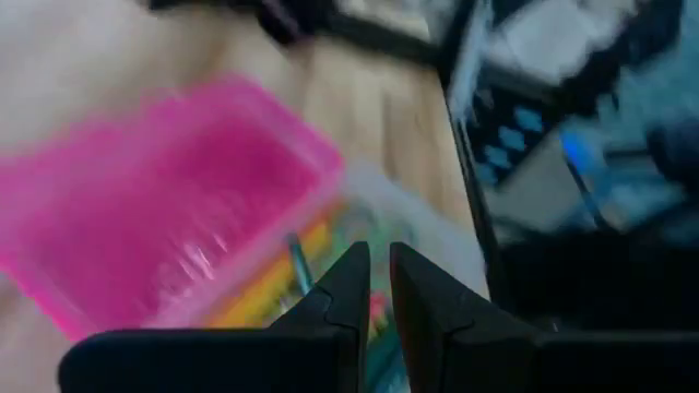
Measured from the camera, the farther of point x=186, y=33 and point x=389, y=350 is point x=186, y=33.
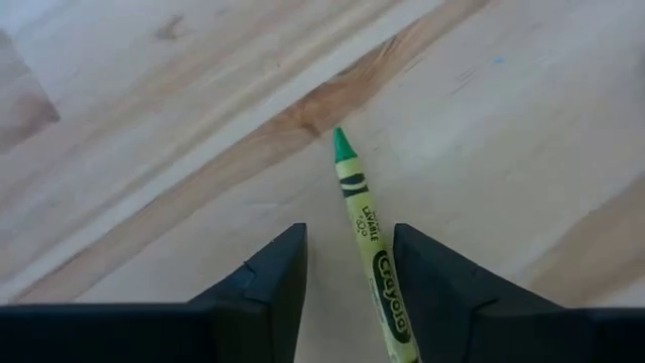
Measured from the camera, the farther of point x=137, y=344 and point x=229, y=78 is point x=229, y=78.
